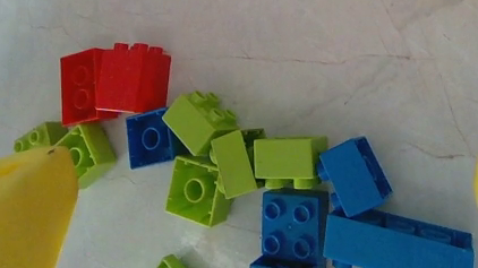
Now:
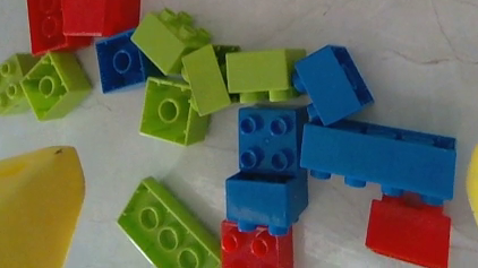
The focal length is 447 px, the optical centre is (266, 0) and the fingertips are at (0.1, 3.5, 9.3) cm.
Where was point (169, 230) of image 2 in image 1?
out of view
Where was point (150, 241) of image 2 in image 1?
out of view
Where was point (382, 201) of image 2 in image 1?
out of view
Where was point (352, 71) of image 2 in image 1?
[373, 163]
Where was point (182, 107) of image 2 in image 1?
[208, 188]
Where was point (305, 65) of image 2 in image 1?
[329, 156]
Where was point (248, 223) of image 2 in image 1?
out of view
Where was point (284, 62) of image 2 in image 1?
[310, 152]
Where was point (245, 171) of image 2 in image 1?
[267, 256]
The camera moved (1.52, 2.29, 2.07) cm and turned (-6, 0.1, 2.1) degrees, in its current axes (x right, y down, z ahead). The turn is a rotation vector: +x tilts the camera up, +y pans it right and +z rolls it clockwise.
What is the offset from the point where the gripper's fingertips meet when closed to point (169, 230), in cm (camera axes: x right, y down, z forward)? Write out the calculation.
In image 1: out of view, so can't triangulate
Estimated depth ≈ 24.1 cm
Right of the camera = (x − centre x) × depth / focal length = (169 − 266) × 24.1 / 447 = -5.2 cm
Down from the camera = (y − centre y) × depth / focal length = (230 − 0) × 24.1 / 447 = 12.4 cm
Offset = (right, down, depth) − fingertips = (-5.2, 12.4, 24.1) − (0.1, 3.5, 9.3) = (-5.3, 8.9, 14.8) cm
Between the fingers? no
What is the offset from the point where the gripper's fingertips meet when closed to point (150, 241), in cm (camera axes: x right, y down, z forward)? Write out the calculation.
In image 1: out of view, so can't triangulate
Estimated depth ≈ 24.8 cm
Right of the camera ≈ -6.5 cm
Down from the camera ≈ 13.6 cm
Offset = (right, down, depth) − fingertips = (-6.5, 13.6, 24.8) − (0.1, 3.5, 9.3) = (-6.6, 10.1, 15.5) cm
Between the fingers? no
